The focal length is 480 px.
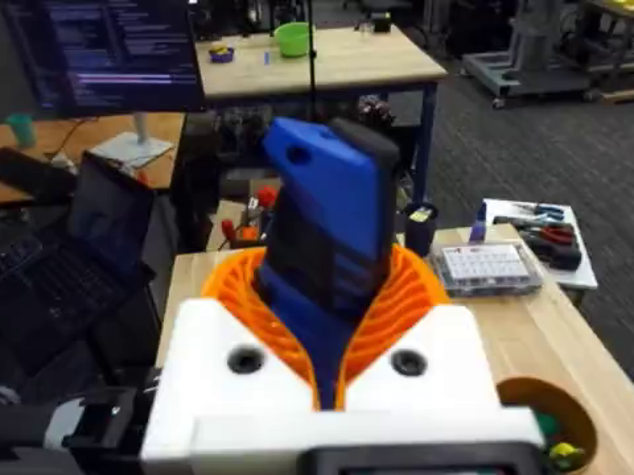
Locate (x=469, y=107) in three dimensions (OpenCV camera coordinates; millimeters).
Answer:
(1287, -1101, 4082)

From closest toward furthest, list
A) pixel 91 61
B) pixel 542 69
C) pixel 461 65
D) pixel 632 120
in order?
pixel 91 61, pixel 632 120, pixel 542 69, pixel 461 65

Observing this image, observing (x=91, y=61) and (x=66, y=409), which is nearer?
(x=66, y=409)

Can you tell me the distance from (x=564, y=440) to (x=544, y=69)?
174.19 inches

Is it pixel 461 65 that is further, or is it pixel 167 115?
pixel 461 65

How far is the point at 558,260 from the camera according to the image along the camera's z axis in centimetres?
144.2

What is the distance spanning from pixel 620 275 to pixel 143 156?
7.219 feet

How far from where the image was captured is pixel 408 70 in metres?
2.50

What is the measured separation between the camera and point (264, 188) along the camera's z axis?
1450 mm

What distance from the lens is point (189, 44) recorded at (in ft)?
4.81

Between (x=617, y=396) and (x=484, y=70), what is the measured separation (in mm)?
4169

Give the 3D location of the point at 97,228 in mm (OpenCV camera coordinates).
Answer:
(-486, -19, 1063)

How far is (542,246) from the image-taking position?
57.59 inches

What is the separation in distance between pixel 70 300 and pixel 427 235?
29.55 inches

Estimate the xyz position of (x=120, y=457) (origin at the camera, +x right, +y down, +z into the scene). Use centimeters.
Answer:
(-20.7, 23.2, 51.0)

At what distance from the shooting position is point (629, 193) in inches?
114.12

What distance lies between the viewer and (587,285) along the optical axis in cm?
139.8

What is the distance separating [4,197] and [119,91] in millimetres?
500

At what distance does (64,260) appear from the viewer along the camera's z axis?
107.9 centimetres

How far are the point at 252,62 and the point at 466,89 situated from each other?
8.150 ft

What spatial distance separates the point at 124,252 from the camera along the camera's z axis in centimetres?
100.0

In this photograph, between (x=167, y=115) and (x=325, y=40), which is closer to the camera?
(x=167, y=115)

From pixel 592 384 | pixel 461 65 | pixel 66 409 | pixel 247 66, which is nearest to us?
pixel 66 409
